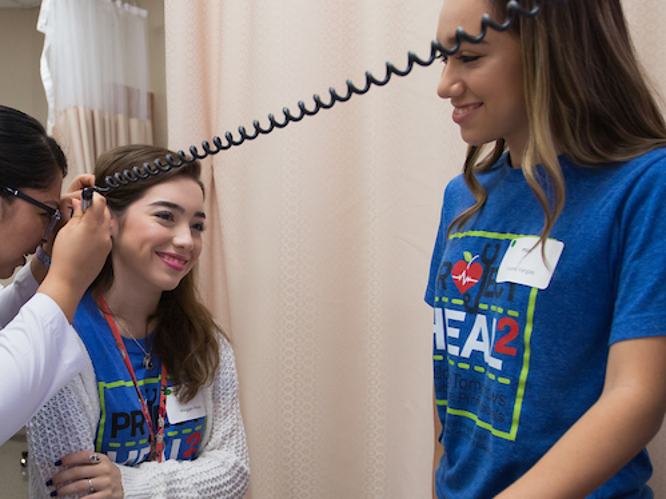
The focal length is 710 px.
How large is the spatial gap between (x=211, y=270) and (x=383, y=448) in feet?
1.91

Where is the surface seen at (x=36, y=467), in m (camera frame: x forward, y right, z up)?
(0.99, -0.45, -0.33)

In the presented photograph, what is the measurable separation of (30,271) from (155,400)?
34cm

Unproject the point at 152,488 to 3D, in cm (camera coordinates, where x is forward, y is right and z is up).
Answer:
(104, -28, -37)

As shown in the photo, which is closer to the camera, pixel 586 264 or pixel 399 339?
pixel 586 264

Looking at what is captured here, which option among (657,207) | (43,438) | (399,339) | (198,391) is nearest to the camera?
(657,207)

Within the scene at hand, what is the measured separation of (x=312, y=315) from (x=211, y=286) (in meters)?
0.28

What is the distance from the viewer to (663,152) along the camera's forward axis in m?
0.87

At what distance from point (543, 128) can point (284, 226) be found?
85 centimetres

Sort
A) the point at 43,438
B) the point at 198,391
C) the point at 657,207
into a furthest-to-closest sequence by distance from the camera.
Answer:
the point at 198,391 > the point at 43,438 > the point at 657,207

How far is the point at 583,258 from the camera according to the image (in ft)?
2.86

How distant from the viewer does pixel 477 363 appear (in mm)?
940

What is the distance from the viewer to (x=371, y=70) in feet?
5.31

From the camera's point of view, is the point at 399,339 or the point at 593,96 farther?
the point at 399,339

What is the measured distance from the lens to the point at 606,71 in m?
0.91

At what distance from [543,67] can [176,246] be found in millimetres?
609

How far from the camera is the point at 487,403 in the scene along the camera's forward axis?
926mm

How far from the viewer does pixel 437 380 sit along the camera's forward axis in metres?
1.05

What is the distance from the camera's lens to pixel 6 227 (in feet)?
3.41

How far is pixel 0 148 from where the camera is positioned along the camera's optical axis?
1.03 m

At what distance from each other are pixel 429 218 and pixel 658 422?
78 centimetres

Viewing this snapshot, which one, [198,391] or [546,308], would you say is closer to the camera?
[546,308]

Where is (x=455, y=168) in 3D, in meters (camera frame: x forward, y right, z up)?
(1.48, 0.22, 0.15)
